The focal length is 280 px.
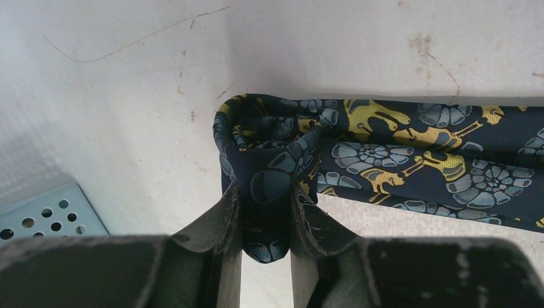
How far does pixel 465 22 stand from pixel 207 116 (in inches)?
6.36

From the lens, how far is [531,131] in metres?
0.14

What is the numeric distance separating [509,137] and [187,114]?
19.8cm

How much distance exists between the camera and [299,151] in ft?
0.41

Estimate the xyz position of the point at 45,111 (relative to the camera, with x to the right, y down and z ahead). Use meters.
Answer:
(-0.213, -0.040, 0.254)

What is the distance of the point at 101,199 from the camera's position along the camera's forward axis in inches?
10.88

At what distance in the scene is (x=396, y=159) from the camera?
0.522ft

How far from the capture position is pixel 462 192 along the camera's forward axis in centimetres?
15.6

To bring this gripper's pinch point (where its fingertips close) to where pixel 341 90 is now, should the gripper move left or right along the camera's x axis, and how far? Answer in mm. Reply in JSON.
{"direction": "right", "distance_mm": 43}

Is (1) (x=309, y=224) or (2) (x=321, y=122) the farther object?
(2) (x=321, y=122)

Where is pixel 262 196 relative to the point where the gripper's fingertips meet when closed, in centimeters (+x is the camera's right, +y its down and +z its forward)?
(-0.3, 0.0, -3.3)

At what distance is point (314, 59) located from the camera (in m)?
0.16

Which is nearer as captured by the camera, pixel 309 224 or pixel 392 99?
pixel 309 224

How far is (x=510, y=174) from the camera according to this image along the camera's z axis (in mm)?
140

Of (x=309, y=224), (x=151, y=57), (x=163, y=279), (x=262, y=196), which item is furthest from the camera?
(x=151, y=57)

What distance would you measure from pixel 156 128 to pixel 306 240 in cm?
17.8

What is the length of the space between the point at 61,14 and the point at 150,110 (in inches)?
3.82

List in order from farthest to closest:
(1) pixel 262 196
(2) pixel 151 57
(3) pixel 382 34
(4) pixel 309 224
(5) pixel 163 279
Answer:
(2) pixel 151 57 → (3) pixel 382 34 → (1) pixel 262 196 → (4) pixel 309 224 → (5) pixel 163 279

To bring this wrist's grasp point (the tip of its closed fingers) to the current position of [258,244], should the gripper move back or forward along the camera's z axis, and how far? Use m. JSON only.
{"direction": "back", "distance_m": 0.026}

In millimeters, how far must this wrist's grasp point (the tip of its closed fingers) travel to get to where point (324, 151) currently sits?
44

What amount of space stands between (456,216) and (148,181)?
0.777 ft

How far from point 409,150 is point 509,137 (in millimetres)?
47

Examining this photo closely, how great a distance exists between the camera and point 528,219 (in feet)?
0.49

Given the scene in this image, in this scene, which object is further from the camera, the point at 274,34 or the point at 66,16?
the point at 66,16

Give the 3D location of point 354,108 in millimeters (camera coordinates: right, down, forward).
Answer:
(47, -27, 162)

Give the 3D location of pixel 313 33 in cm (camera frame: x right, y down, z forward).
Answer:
(2.3, -7.0, 15.7)

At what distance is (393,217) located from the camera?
0.19 metres
